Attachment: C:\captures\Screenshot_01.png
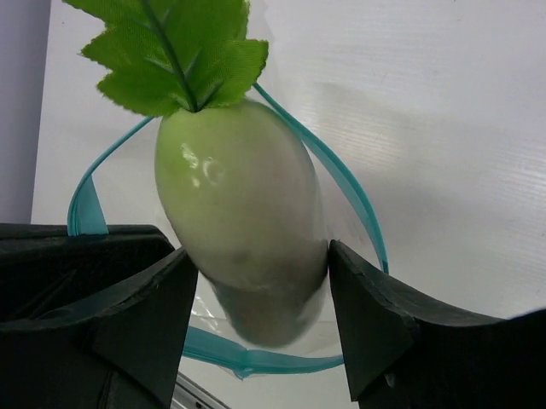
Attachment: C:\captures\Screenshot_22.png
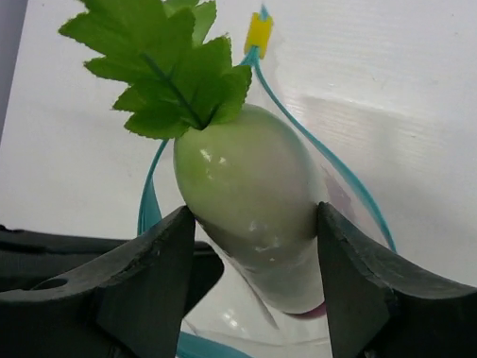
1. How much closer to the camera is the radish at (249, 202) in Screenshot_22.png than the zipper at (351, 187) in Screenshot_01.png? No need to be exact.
17 cm
